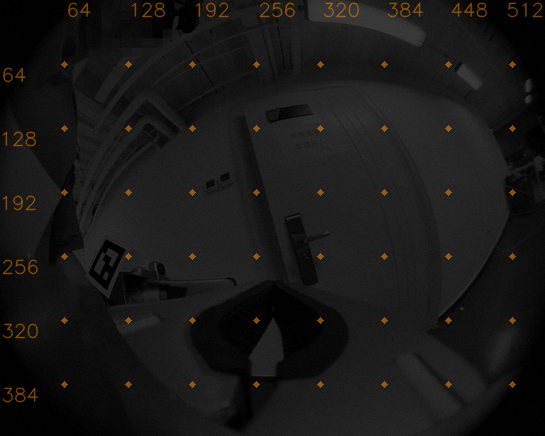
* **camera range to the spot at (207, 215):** 28.2 inches
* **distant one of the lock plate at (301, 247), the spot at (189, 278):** The spot at (189, 278)
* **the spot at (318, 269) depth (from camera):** 20.7 inches
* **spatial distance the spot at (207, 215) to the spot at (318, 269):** 26.5 inches
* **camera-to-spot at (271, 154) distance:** 24.3 inches
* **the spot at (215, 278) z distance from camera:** 26.2 inches
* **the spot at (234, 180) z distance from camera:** 27.8 inches
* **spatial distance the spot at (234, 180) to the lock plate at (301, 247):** 20.2 inches
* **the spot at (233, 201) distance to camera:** 27.4 inches
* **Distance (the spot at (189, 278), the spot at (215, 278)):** 8.6 inches
